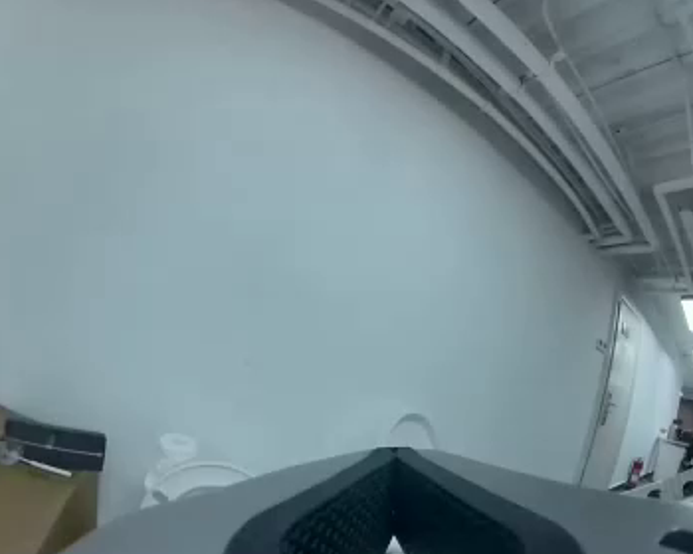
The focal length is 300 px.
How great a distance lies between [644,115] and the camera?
117.3 cm

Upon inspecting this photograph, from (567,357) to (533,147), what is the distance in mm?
1525

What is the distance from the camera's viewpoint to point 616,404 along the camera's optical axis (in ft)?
7.25

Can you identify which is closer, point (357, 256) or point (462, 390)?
point (357, 256)

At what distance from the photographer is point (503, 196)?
1.66m

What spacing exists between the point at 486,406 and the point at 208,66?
2.04 m

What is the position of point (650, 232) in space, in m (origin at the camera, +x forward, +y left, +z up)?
(1.623, -2.313, 0.396)

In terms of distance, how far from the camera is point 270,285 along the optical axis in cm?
105.5

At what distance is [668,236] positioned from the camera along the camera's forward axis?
175.7cm

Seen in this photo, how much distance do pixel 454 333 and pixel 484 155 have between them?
3.585 ft

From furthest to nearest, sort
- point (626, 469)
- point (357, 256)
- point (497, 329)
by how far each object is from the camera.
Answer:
1. point (626, 469)
2. point (497, 329)
3. point (357, 256)

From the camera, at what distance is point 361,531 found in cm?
7.8

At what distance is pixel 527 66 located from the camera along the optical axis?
1.14 m

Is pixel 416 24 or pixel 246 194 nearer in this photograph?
pixel 246 194

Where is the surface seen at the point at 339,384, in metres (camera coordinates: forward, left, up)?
(1.104, 0.032, -0.411)

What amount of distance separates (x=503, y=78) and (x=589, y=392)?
8.185ft

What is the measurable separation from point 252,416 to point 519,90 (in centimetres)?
192.6

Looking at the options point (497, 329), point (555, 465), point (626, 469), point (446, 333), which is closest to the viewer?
point (446, 333)

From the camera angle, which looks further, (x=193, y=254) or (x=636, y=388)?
(x=636, y=388)

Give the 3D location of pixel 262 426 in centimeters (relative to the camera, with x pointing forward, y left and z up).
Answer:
(97.2, 30.4, -51.5)

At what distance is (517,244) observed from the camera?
166.3 centimetres

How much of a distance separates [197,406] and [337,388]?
19.72 inches

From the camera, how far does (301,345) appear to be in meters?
1.07
